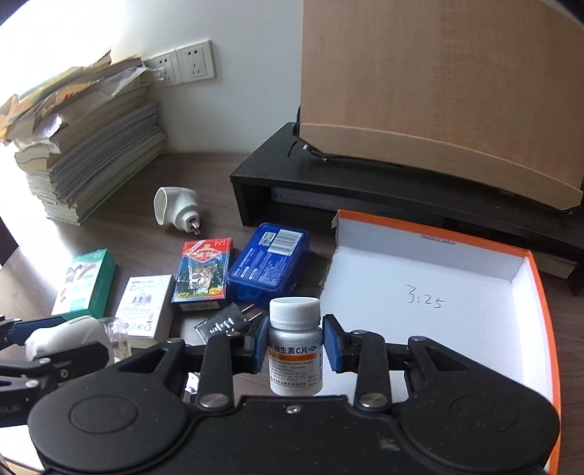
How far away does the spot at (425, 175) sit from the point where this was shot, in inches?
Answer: 10.7
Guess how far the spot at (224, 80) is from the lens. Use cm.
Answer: 42.5
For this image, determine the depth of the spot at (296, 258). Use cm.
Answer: 26.5
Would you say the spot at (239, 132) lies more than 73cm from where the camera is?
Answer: no
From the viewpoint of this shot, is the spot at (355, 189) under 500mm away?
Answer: yes
